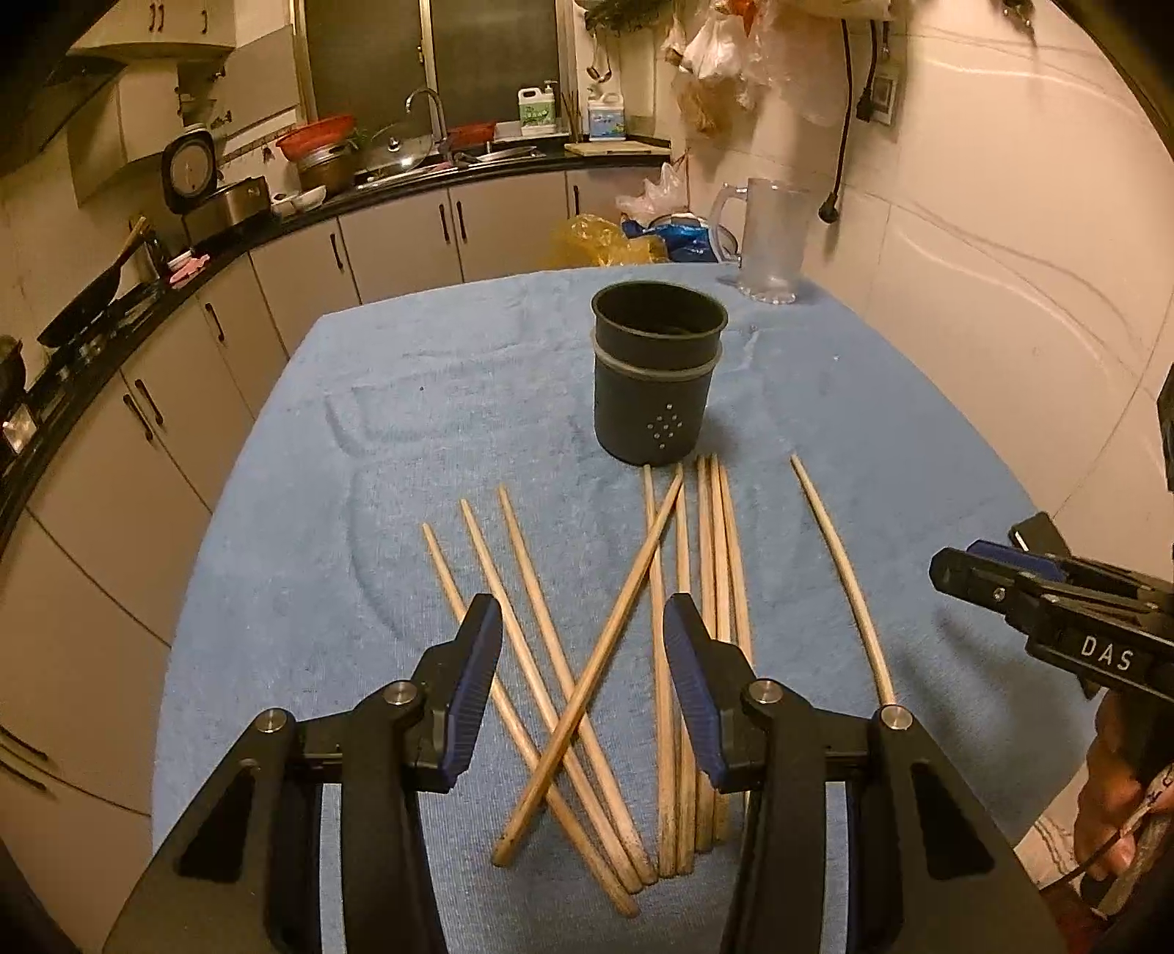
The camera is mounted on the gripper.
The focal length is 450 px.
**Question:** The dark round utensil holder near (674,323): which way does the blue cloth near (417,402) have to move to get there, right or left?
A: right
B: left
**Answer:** A: right

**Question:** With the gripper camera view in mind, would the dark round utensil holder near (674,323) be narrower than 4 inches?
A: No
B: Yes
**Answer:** B: Yes

